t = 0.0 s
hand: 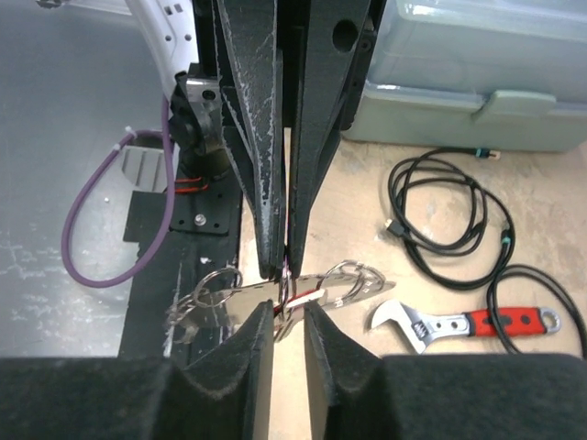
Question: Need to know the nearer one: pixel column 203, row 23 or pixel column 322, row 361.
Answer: pixel column 322, row 361

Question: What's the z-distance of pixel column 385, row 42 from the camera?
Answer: 43.9 cm

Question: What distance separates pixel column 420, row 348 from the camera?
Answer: 44.3 cm

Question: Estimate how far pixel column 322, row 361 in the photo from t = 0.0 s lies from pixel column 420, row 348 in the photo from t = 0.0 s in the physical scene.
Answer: 40.3 cm

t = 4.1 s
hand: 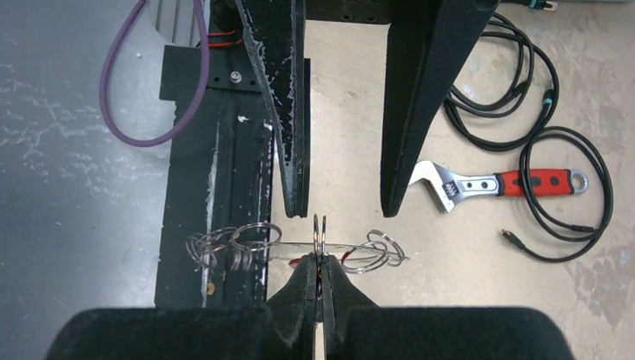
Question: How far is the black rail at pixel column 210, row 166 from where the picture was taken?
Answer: 41.8 cm

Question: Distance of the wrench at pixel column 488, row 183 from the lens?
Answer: 45.9 cm

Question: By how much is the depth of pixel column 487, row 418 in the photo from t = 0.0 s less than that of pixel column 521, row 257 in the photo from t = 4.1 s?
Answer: 43.0 cm

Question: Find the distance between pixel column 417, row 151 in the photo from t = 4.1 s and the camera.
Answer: 12.0 cm

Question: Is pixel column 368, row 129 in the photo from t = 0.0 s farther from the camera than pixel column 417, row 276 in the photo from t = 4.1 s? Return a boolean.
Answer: true

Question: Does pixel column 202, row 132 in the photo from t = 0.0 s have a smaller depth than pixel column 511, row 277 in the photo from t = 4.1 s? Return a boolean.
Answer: true

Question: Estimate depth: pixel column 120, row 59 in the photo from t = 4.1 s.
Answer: 42.2 cm

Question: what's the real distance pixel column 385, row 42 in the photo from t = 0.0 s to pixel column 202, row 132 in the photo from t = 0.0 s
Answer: 22.7 cm

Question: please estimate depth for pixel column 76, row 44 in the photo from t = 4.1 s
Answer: 41.7 cm

